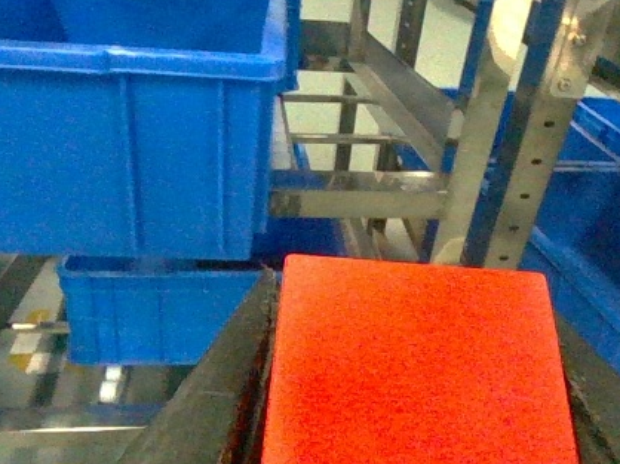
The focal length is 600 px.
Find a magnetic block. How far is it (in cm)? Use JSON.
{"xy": [419, 398], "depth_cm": 6.8}
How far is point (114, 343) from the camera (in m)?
0.88
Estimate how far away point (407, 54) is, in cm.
125.1
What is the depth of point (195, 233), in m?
0.45
